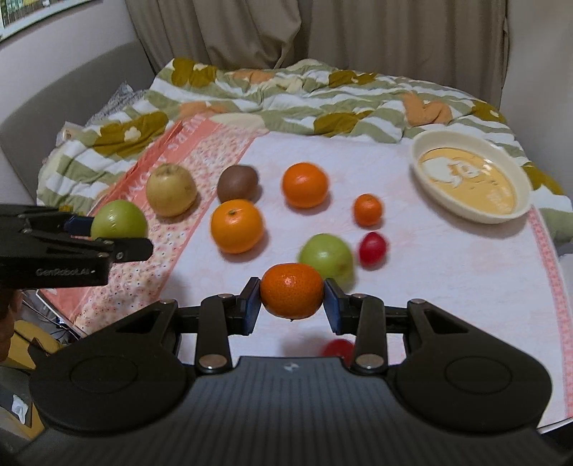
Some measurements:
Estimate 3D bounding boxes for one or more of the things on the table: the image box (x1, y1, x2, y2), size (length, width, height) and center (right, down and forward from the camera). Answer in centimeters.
orange fruit: [210, 199, 265, 254], [5.4, 4.2, 4.7], [-5.0, 0.0, 28.0] cm
orange fruit: [353, 194, 384, 227], [3.0, 2.5, 2.9], [9.0, -2.1, 28.9] cm
orange fruit: [282, 162, 329, 209], [5.2, 4.0, 4.3], [2.3, -5.0, 31.4] cm

